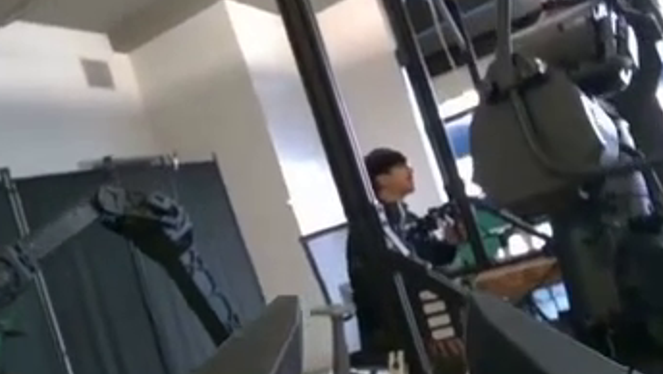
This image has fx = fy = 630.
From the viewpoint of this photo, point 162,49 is 14.3 feet away.
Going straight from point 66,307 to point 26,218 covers 1.4 feet.
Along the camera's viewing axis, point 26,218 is 9.2 feet out.
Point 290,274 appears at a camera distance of 13.2 feet.
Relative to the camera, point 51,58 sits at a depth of 12.5 feet.
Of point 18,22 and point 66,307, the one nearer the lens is point 66,307.
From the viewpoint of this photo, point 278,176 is 13.2 feet away.
